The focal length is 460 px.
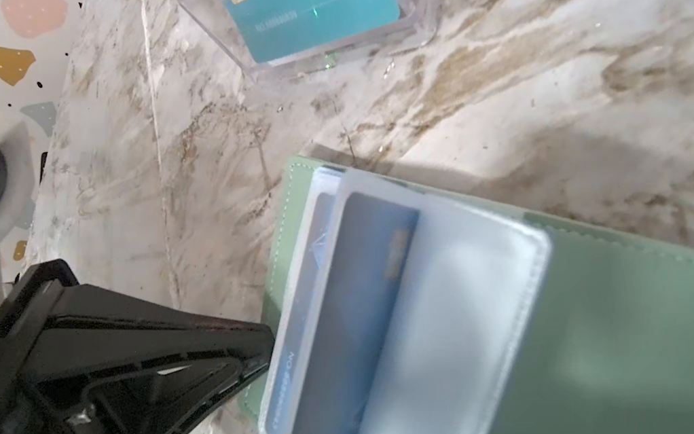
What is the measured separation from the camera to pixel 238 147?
233 mm

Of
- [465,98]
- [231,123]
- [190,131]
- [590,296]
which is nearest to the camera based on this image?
[590,296]

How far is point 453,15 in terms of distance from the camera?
0.15m

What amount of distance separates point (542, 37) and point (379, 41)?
6.1 centimetres

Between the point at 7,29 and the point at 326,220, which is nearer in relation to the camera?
the point at 326,220

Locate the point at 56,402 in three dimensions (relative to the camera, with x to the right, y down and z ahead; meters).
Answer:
(-0.096, 0.057, 0.150)

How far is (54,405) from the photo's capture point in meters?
0.15

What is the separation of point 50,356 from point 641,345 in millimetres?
171

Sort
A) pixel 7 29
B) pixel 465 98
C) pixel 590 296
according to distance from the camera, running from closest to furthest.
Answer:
pixel 590 296, pixel 465 98, pixel 7 29

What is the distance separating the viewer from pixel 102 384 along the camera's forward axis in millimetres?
161

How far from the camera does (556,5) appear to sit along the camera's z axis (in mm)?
127

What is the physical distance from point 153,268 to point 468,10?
22.5 cm

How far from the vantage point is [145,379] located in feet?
0.61

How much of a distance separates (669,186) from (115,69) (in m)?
0.40

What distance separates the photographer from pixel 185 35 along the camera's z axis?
0.30 metres

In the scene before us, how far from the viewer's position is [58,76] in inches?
22.01

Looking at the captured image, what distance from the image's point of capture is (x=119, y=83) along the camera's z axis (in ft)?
1.23

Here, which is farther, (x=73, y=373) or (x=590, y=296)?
(x=73, y=373)

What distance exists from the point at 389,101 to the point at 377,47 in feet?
0.07

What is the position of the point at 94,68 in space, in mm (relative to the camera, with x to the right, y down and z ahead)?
(-233, -127, 432)

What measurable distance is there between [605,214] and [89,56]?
478 mm

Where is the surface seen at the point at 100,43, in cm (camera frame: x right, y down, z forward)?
(-22.5, -14.8, 43.0)

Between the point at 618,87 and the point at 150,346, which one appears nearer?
the point at 618,87
